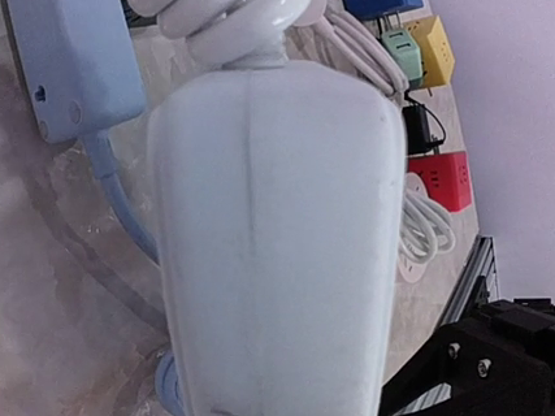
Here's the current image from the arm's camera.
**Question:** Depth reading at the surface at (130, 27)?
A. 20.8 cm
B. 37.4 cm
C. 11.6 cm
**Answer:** A

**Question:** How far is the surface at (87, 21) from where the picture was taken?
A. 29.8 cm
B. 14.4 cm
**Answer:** B

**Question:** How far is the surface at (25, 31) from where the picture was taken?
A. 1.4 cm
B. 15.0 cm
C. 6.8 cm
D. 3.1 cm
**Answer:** B

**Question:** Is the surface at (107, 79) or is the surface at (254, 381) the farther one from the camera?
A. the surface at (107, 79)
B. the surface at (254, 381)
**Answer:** A

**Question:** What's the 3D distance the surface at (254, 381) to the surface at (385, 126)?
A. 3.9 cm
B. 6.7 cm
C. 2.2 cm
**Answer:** A

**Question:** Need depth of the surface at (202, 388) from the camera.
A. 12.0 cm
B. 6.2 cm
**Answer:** B

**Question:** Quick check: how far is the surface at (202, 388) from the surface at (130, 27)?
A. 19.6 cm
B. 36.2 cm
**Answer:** A

